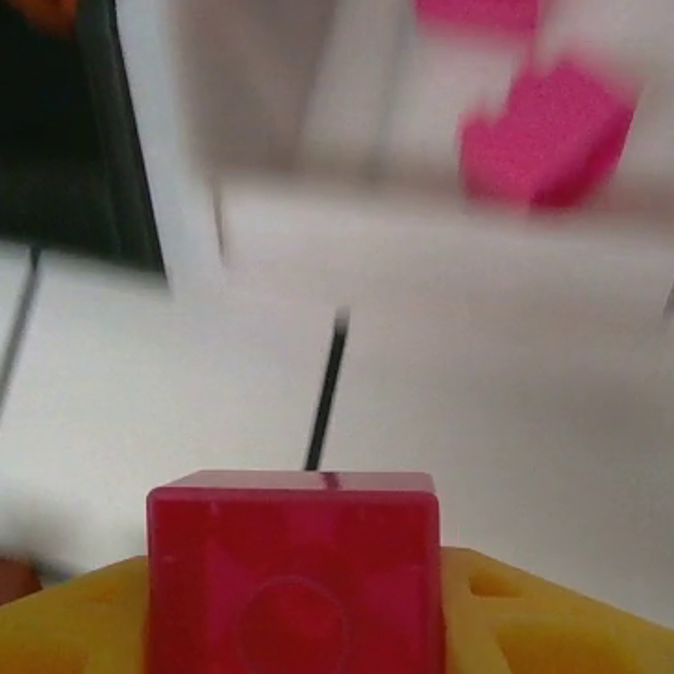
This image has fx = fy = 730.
How far away is the pink brick at x=295, y=617 from the hand's fingertips?
=> About 0.9 inches.
